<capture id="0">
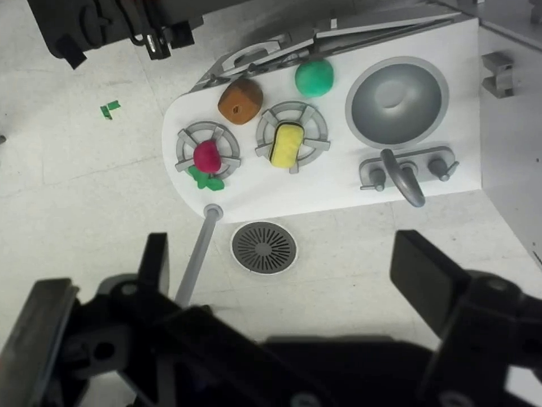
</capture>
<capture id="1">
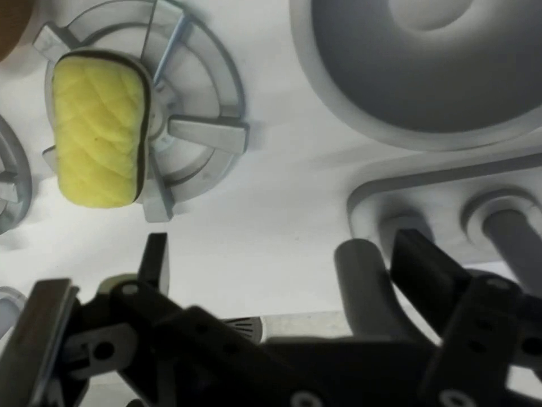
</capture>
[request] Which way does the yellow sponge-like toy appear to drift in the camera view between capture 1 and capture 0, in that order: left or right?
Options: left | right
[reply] right
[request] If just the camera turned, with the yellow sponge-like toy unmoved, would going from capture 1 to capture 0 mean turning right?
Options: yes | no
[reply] no
